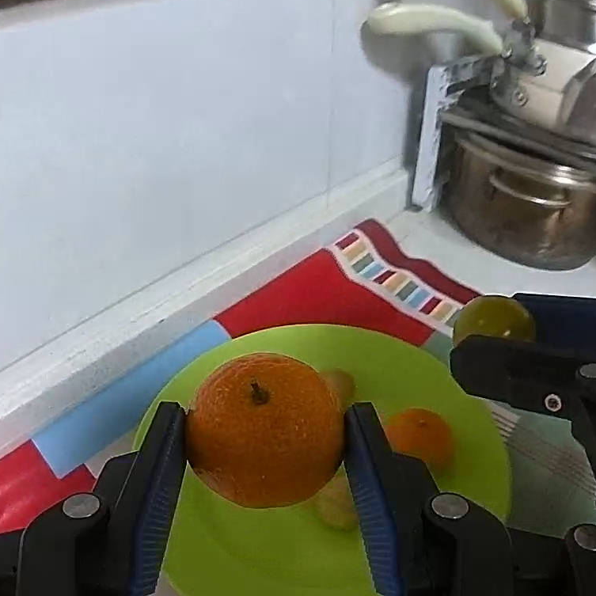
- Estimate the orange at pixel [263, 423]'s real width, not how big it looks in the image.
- It measures about 3.5 centimetres.
